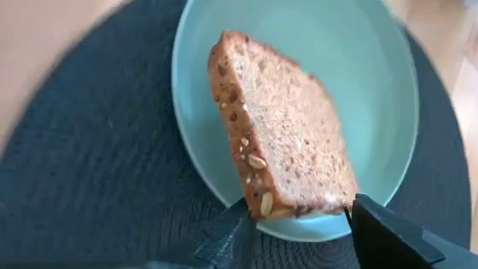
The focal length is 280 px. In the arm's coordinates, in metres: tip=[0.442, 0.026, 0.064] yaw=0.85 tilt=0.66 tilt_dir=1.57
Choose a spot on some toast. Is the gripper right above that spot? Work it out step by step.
Toast: pixel (282, 145)
Going straight down, the gripper lands at: (301, 204)
Gap right in the image ≈ -0.006 m
Gap up in the image ≈ 0.024 m
Image right, in the arm's axes = (cos(yaw), sin(yaw)) = (cos(0.85), sin(0.85)) = (0.660, 0.751)
Image up, in the arm's axes = (-sin(yaw), cos(yaw)) = (-0.751, 0.660)
Move = gap right × image right + gap up × image up = -0.006 × (0.660, 0.751) + 0.024 × (-0.751, 0.660) = (-0.022, 0.011) m
Target = tip + move = (0.442, 0.026) + (-0.022, 0.011) = (0.420, 0.037) m
Length of the move = √((-0.022)² + 0.011²) = 0.025 m
Lined up (within 0.02 m)? 0.025 ≥ 0.02, so no
